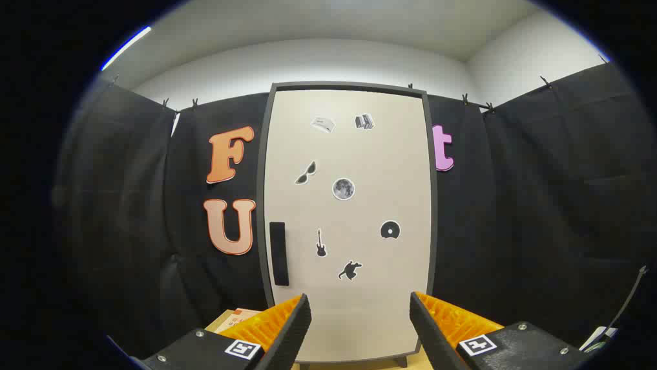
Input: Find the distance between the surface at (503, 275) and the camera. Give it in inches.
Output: about 30.7 in
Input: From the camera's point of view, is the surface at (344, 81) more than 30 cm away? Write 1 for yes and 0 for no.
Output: 1
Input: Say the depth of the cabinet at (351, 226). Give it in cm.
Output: about 42.2 cm
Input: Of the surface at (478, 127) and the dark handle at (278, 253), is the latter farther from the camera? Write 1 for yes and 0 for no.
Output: 0
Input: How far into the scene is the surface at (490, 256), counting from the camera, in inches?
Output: about 36.4 in
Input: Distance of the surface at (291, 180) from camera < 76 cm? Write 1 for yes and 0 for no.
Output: 1
